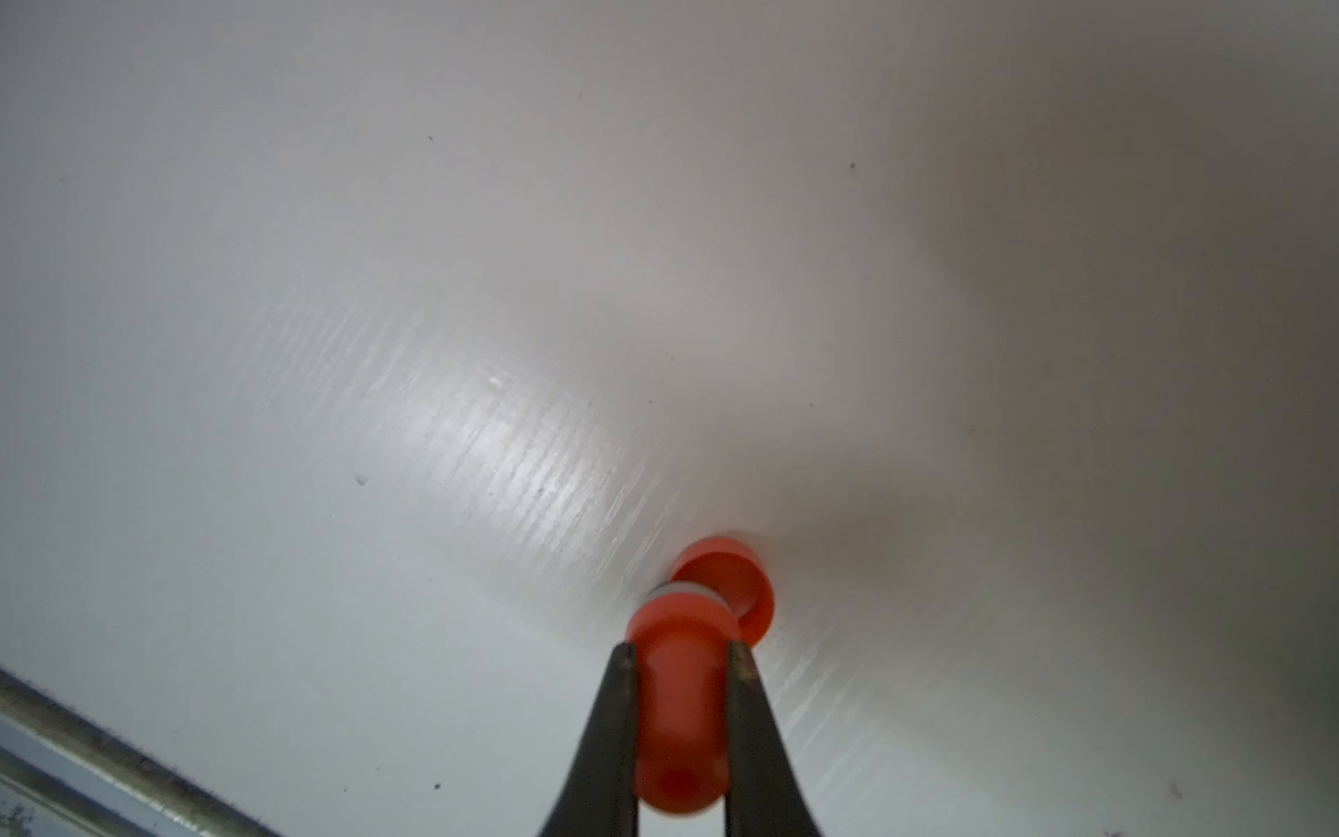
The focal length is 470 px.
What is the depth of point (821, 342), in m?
0.109
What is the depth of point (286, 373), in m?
0.109
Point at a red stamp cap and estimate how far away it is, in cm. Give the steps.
Position in the image: (738, 581)
Endpoints: (689, 547), (773, 615)
Span in the image = sqrt((773 - 689)**2 + (615 - 547)**2) = 108 px
True span ~ 2.6 cm
Distance = focal length * true span / span in the image = 470 * 2.6 / 108 = 11.3 cm
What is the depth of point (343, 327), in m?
0.107
